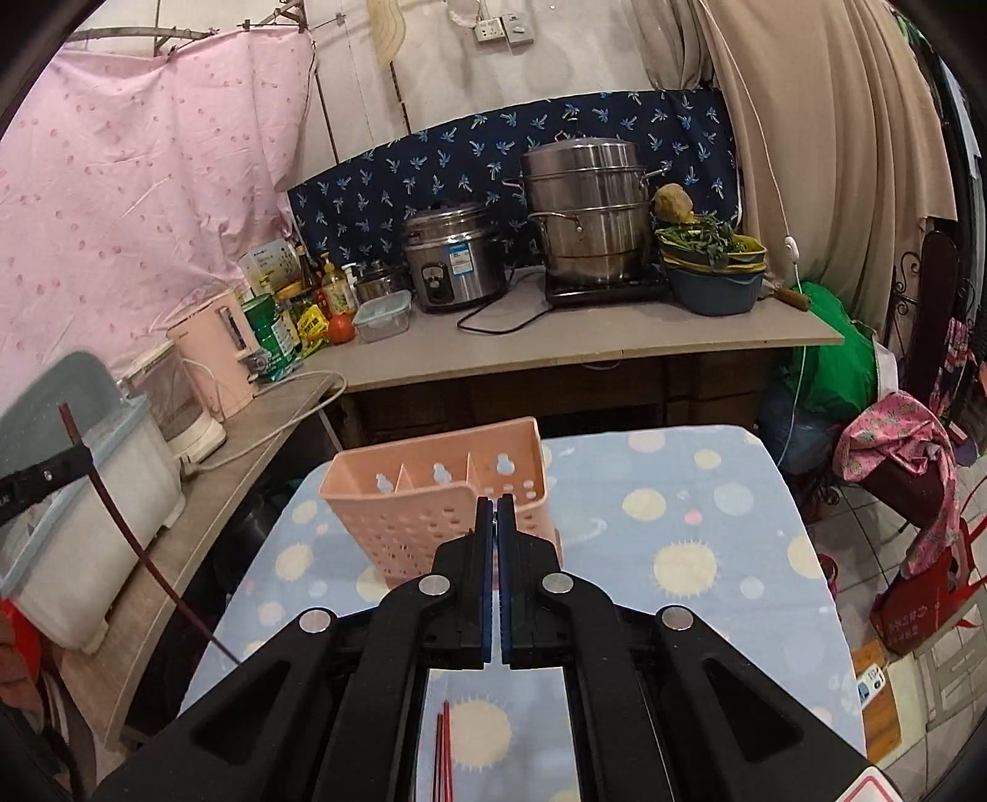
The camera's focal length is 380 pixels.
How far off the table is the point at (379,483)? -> about 0.10 metres
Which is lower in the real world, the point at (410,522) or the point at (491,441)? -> the point at (410,522)
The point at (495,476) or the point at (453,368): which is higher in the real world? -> the point at (495,476)
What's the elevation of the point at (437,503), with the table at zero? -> about 0.13 metres
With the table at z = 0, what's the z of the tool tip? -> about 0.22 metres
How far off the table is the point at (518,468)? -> about 0.10 metres
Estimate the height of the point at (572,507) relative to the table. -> about 0.00 metres
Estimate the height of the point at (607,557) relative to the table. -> about 0.00 metres
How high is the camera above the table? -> about 0.32 metres
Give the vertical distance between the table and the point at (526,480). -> about 0.08 metres
